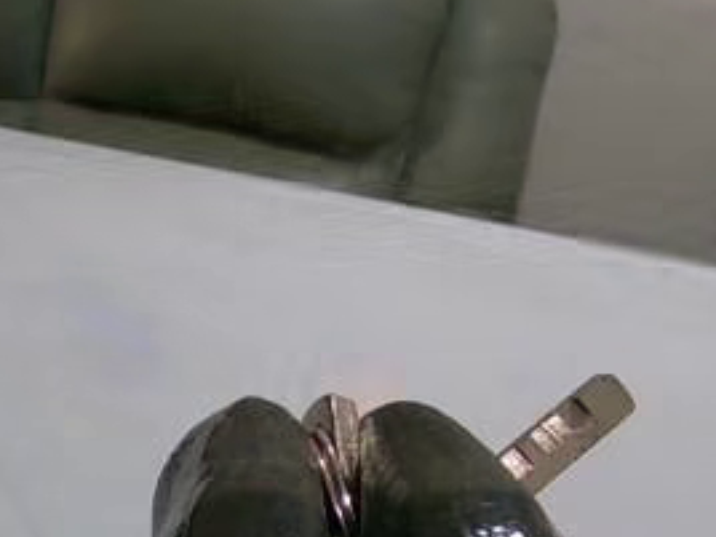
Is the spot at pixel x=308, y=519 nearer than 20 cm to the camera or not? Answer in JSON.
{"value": true}
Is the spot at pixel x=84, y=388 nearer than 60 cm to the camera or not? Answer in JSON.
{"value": true}
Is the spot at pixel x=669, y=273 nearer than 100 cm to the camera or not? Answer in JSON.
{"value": true}
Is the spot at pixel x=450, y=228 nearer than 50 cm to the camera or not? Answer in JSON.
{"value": false}
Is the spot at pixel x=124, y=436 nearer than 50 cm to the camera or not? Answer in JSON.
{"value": true}
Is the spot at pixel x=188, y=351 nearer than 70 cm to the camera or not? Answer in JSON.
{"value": true}
